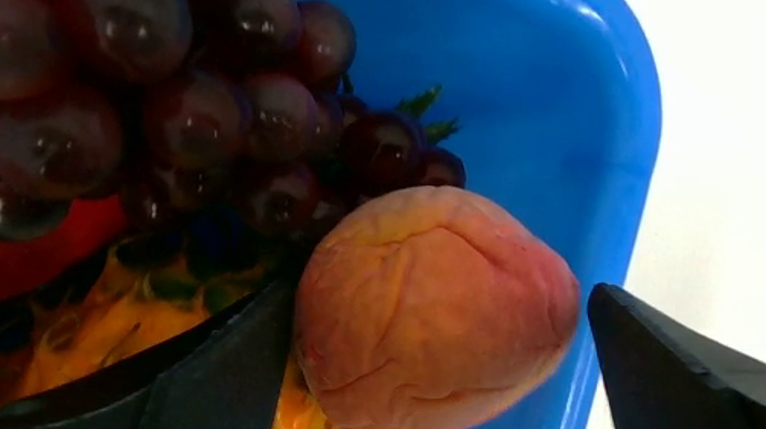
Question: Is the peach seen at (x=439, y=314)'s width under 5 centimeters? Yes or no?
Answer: no

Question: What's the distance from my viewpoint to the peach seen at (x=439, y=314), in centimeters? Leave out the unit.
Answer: 13.1

